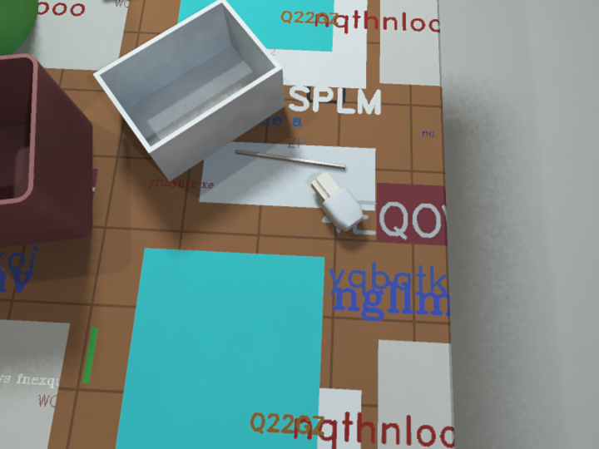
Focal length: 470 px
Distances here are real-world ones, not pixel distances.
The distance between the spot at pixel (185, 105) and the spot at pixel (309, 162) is 9.0 cm.
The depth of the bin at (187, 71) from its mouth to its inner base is 4.0 cm.
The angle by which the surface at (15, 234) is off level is 90 deg.
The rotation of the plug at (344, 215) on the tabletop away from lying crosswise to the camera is 54 deg.
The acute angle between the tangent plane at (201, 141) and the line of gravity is 0 deg.
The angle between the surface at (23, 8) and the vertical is 4 deg.
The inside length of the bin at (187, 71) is 8.3 cm.
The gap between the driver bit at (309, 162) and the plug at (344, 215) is 0.8 cm.
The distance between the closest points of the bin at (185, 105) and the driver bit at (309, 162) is 0.7 cm.
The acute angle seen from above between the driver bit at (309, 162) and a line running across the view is 9 deg.
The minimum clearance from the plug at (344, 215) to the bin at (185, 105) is 5.6 cm.
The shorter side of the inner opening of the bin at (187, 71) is 5.5 cm.
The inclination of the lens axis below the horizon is 74 deg.
